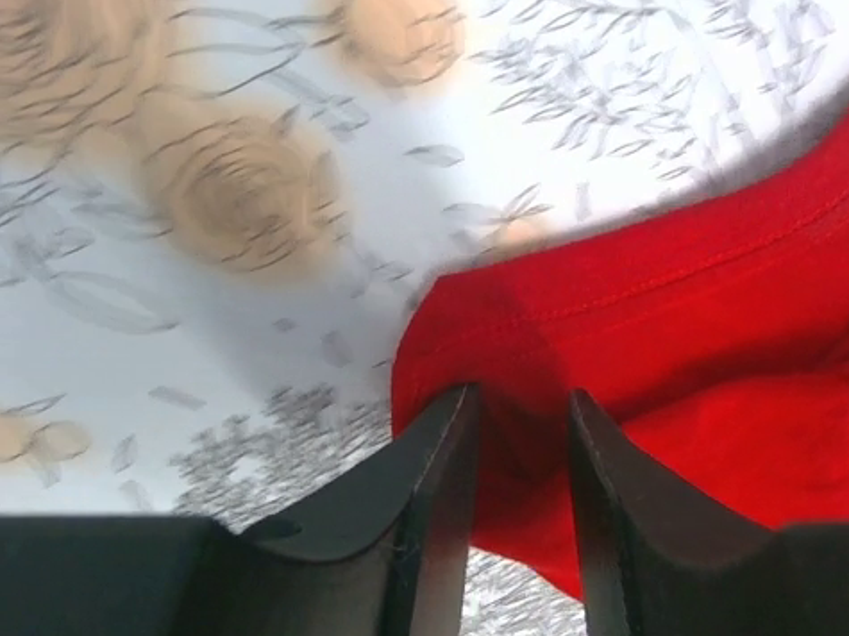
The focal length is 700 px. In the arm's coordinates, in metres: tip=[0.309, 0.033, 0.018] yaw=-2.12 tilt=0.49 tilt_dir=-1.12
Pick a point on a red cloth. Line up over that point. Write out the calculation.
Red cloth: at (823, 329)
Spot straight below the gripper: (515, 402)
Error right in the image ≈ 0.071 m
Error up in the image ≈ 0.010 m
Image right, in the arm's axes = (cos(yaw), sin(yaw)) = (cos(-2.12), sin(-2.12)) = (-0.522, -0.853)
Image up, in the arm's axes = (-sin(yaw), cos(yaw)) = (0.853, -0.522)
Move = error right · image right + error up · image up = 0.071 · (-0.522, -0.853) + 0.010 · (0.853, -0.522) = (-0.029, -0.066) m
Goal = tip + move = (0.309, 0.033) + (-0.029, -0.066) = (0.280, -0.033) m
Length of the move = √((-0.029)² + (-0.066)²) = 0.072 m
Lined up already (within 0.02 m)? 0.072 ≥ 0.02, so no
